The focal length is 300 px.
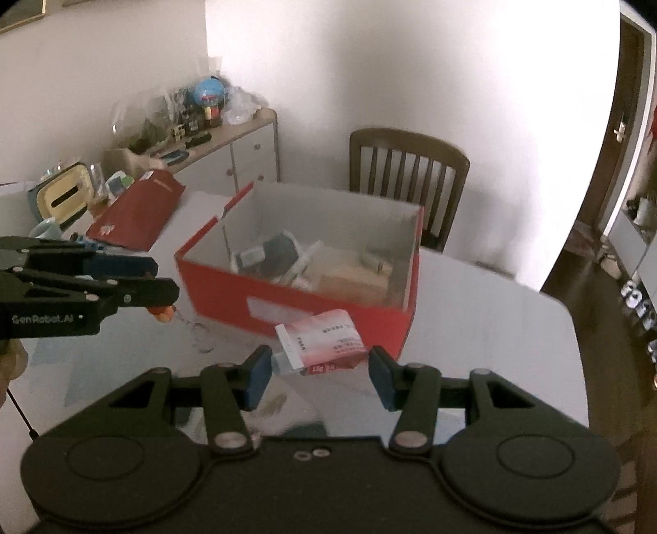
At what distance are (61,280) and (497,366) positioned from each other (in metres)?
0.442

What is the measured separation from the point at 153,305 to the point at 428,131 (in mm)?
1088

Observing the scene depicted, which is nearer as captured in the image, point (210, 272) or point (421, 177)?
point (210, 272)

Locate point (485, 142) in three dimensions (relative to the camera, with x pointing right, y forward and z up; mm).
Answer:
(580, 892, 489)

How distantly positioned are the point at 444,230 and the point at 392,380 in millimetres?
1093

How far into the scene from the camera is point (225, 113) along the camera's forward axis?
1.057 meters

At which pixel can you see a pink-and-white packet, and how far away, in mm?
(325, 341), 137 mm

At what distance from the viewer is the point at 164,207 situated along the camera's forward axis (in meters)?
0.596

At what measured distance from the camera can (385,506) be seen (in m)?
0.039

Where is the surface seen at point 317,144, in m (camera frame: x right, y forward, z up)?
(-0.015, 1.170, 0.555)

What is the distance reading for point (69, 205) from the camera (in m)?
0.595

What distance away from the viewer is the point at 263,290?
313 mm

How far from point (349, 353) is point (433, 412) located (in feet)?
0.228

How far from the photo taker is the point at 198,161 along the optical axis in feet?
2.735

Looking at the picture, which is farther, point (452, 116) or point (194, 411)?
point (452, 116)

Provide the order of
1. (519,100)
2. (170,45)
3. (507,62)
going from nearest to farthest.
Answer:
(507,62)
(519,100)
(170,45)

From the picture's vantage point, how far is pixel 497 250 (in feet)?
3.717

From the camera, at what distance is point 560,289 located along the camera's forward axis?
157.3 cm
